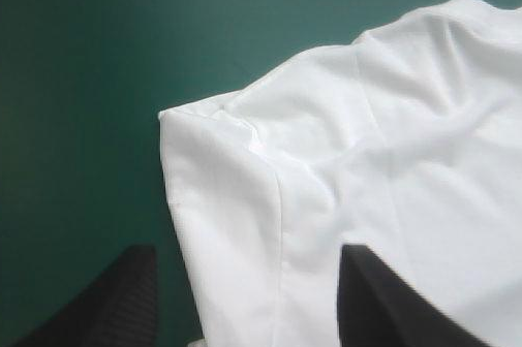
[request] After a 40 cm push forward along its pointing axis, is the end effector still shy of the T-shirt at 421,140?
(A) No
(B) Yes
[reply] (A)
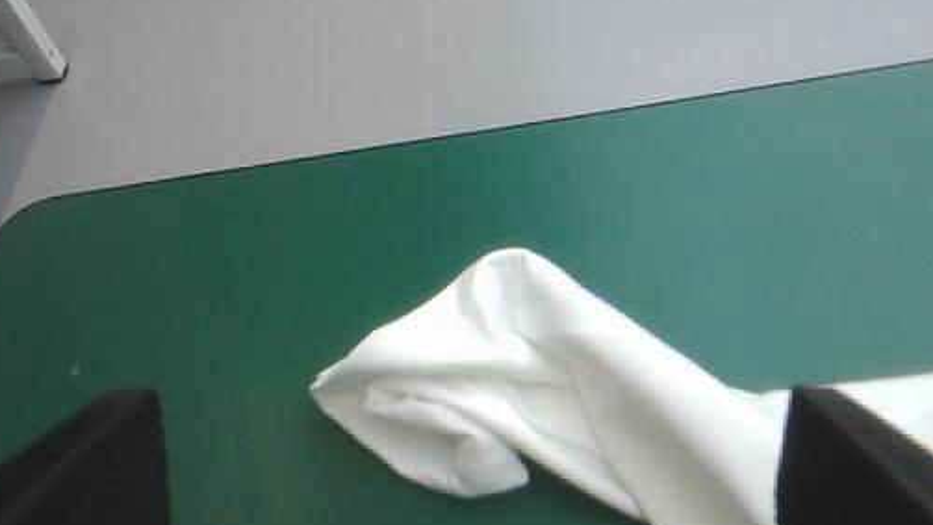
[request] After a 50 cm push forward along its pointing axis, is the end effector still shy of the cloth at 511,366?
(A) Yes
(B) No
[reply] (B)
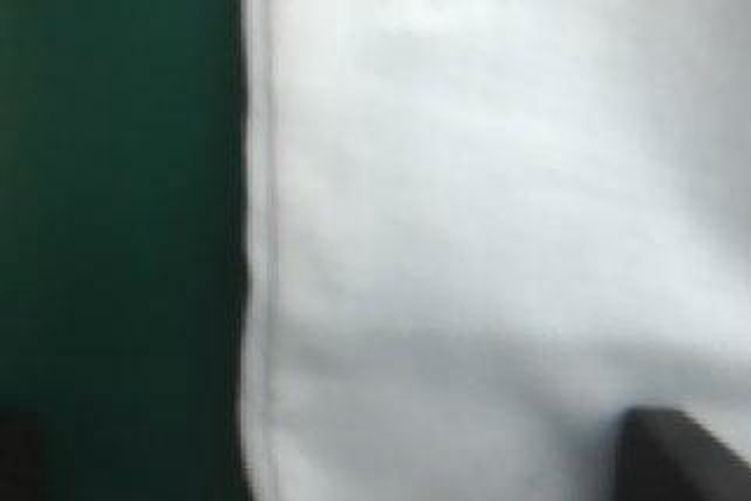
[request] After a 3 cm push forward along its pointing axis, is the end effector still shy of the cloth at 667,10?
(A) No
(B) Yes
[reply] (A)
